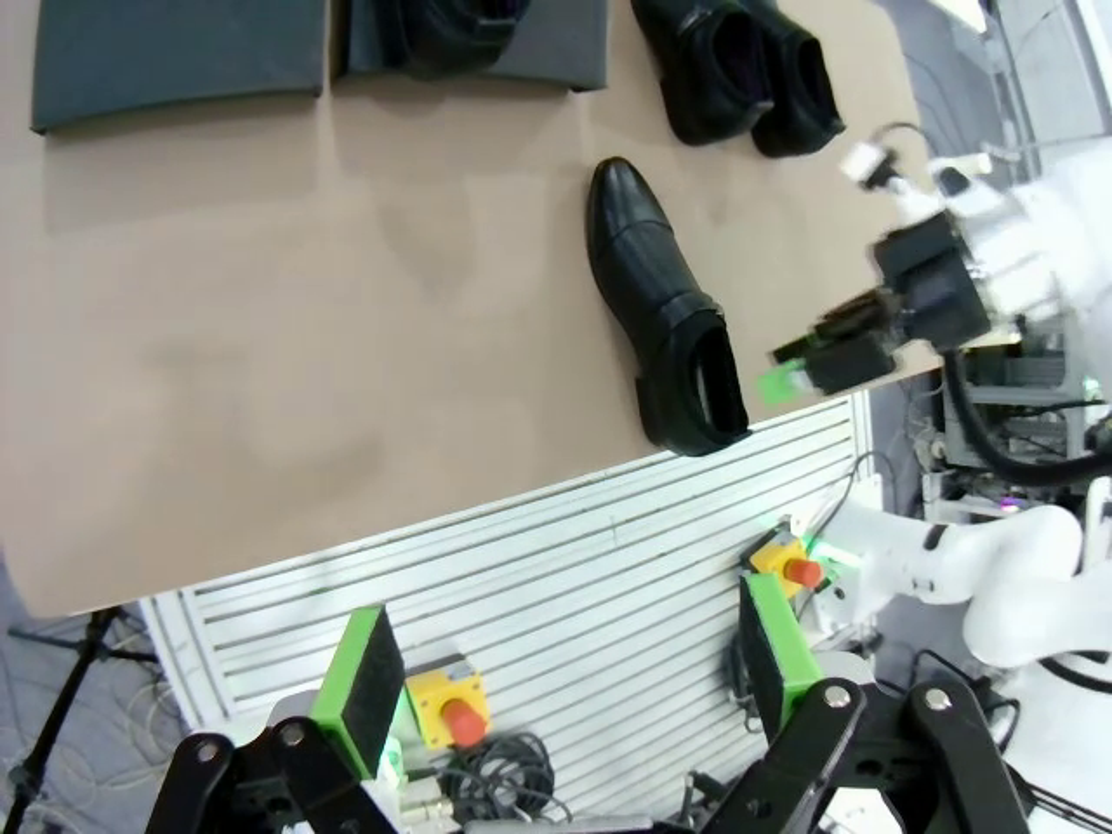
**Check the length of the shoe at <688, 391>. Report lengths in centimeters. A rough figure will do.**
27 cm

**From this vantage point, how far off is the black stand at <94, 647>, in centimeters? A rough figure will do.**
74 cm

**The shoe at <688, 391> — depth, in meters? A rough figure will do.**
0.51 m

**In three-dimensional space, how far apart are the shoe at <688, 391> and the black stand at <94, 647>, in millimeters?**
934 mm

